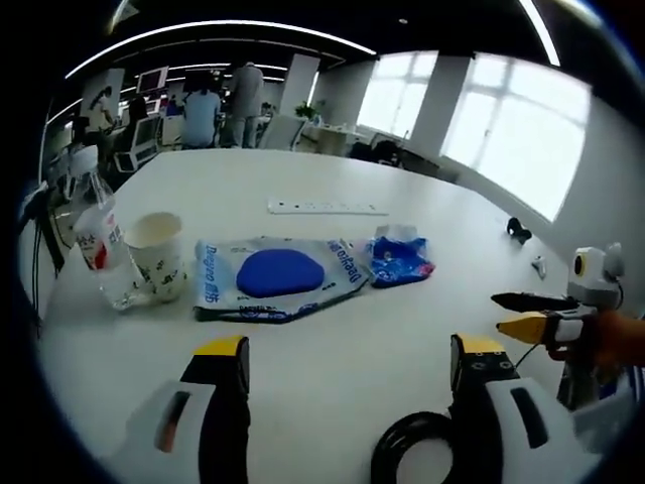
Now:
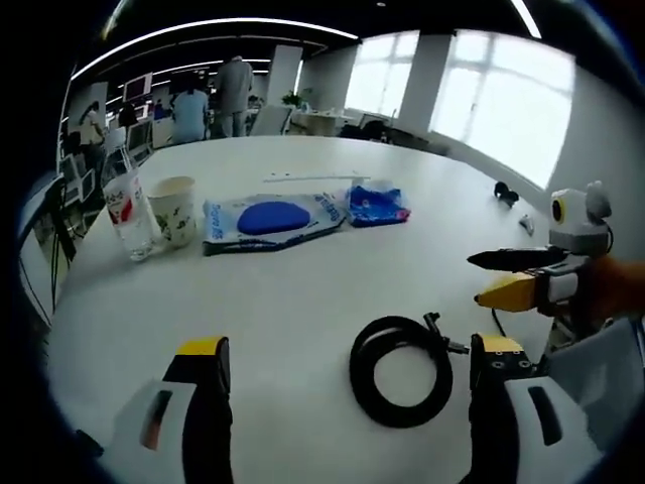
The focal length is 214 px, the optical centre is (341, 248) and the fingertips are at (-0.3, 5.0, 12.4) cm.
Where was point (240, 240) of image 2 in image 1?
[240, 307]
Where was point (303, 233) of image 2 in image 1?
[318, 301]
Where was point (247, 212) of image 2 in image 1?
[249, 262]
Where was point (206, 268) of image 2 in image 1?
[199, 334]
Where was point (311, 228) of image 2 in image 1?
[327, 292]
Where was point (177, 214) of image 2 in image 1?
[162, 268]
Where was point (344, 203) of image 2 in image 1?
[364, 257]
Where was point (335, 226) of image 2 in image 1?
[354, 290]
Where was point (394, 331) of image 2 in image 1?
[422, 423]
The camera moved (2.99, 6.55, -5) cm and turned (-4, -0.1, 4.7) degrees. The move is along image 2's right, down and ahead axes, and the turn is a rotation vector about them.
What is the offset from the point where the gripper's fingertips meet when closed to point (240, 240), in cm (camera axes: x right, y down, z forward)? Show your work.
Match in image 1: (240, 307)
Lens distortion: too large to triangulate
Depth ≈ 25.2 cm
Right of the camera ≈ -13.0 cm
Down from the camera ≈ -1.0 cm
Offset = (right, down, depth) − fingertips = (-13.0, -1.0, 25.2) − (-0.3, 5.0, 12.4) = (-12.7, -6.0, 12.8) cm
If I closed now, would that point be between the fingertips? no
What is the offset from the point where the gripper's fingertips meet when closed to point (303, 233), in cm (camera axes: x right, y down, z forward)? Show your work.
Match in image 1: (318, 301)
Lens distortion: small
Corrected for the turn = (318, 301) rotated by (4, 0.1, -4.7) degrees = (322, 287)
Shift in y = 287 − 233 = 54 px
Pixels from centre = 287 − 248 = 39 px
Depth = (focal length × move down − pixels from centre × move ahead) ÷ shift = (214 × 6.55 − 39 × (-5)) ÷ 54 = (1401.7 − (-195)) ÷ 54 = 1596.7 ÷ 54 = 29.6 cm
Right of the camera = (x − centre x) × depth ÷ focal length = (303 − 341) × 29.6 ÷ 214 = -5.3 cm
Down from the camera = (y − centre y) × depth ÷ focal length = (233 − 248) × 29.6 ÷ 214 = -2.1 cm
Offset = (right, down, depth) − fingertips = (-5.3, -2.1, 29.6) − (-0.3, 5.0, 12.4) = (-5.0, -7.1, 17.2) cm
If I closed now, would that point be between the fingertips? no
